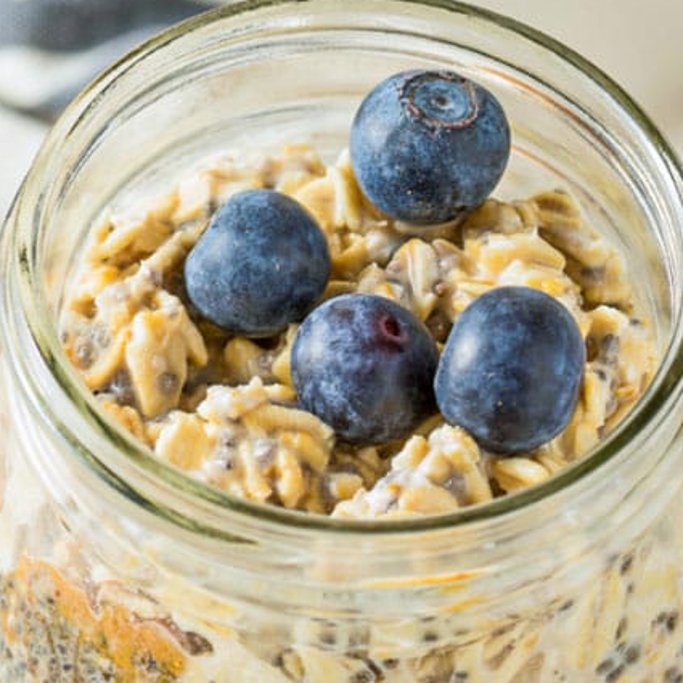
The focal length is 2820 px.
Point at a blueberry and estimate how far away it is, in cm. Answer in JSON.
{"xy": [511, 370], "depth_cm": 28.6}
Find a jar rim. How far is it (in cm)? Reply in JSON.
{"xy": [272, 515], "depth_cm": 27.2}
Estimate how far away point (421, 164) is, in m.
0.31
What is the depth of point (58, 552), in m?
0.30
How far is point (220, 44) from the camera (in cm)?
32.5
